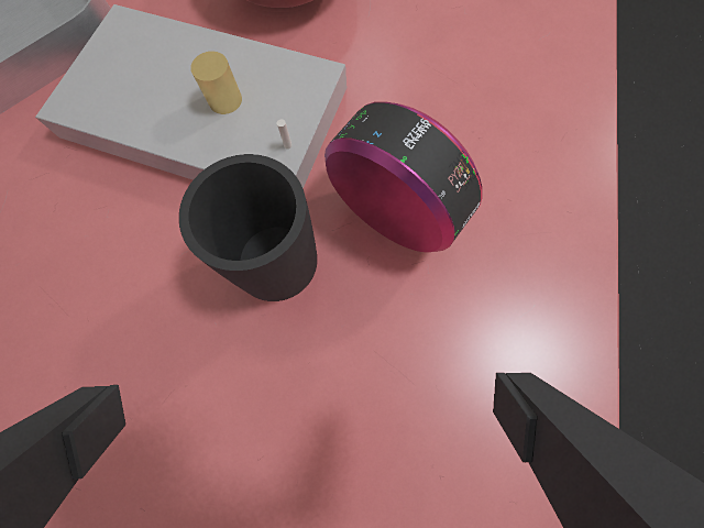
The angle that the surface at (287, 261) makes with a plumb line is 1°.
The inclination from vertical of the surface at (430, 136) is 78°.
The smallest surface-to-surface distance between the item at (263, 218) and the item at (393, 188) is 1 in.
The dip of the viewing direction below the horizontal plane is 72°.
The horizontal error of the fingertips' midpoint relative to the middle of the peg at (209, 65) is 8 in.
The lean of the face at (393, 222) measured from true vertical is 0°.
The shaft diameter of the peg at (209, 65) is 1 in.
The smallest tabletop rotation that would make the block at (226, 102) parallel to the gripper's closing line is 21°.
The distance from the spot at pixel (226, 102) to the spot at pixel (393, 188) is 5 in.
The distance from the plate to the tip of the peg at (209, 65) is 1 in.
